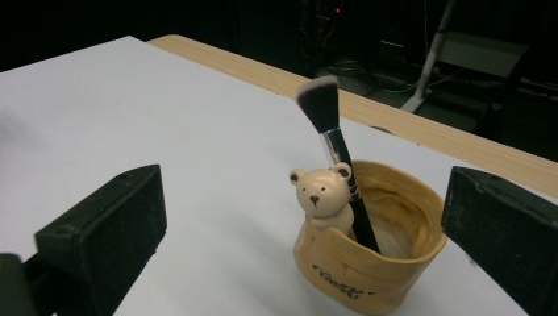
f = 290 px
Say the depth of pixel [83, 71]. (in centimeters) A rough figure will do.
47 centimeters
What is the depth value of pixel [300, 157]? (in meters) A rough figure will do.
0.31 meters
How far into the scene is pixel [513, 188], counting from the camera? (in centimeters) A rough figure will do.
7 centimeters
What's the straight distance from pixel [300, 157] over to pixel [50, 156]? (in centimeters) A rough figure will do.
28 centimeters
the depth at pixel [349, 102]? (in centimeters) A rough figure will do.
43 centimeters
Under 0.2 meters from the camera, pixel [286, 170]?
nope
